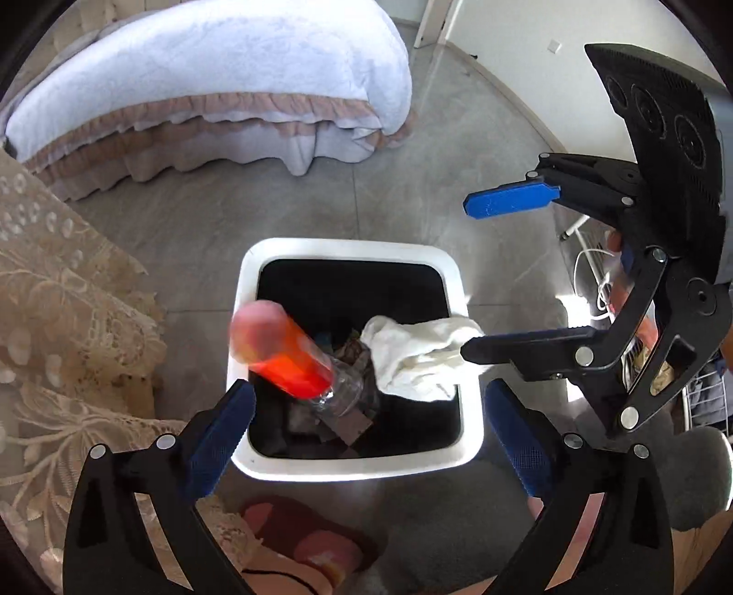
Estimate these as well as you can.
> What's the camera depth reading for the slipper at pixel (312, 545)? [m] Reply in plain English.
That's 0.306 metres.
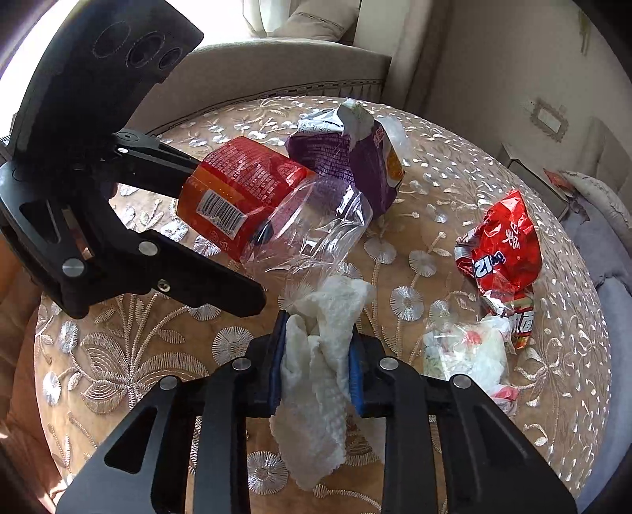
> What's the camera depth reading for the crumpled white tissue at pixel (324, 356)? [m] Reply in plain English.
That's 0.094 metres.
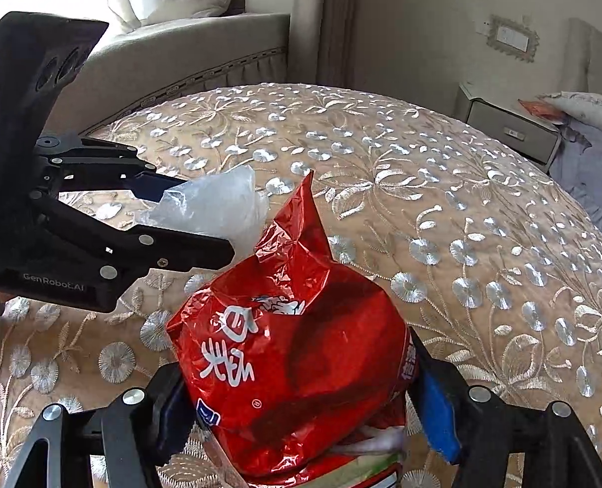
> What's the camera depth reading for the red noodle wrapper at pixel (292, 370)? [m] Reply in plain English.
That's 0.068 metres.
